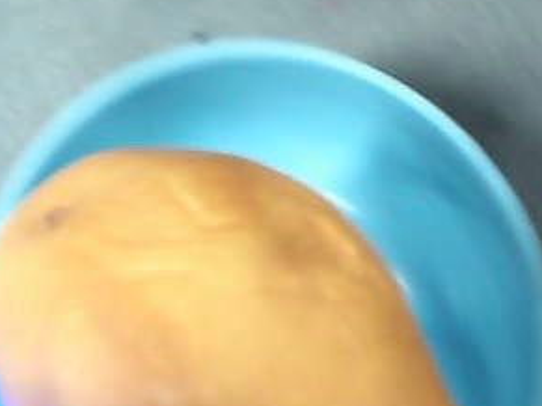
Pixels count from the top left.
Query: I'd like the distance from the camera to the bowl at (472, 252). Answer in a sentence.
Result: The bowl at (472, 252) is at a depth of 20.7 centimetres.
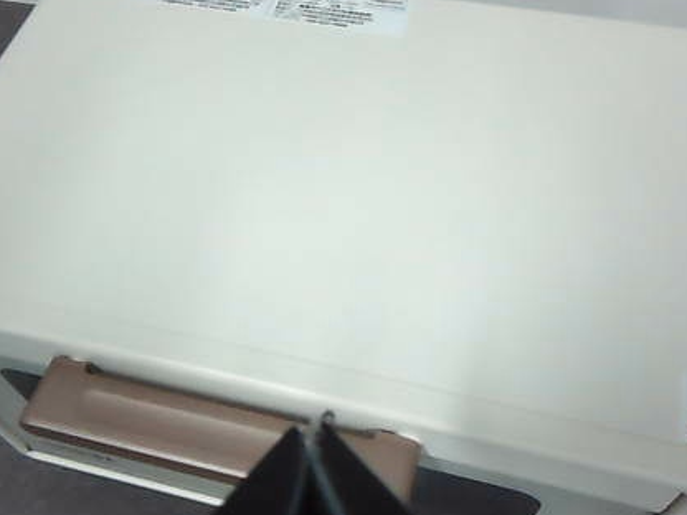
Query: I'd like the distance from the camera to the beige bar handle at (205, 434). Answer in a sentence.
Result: The beige bar handle at (205, 434) is at a depth of 24.0 centimetres.
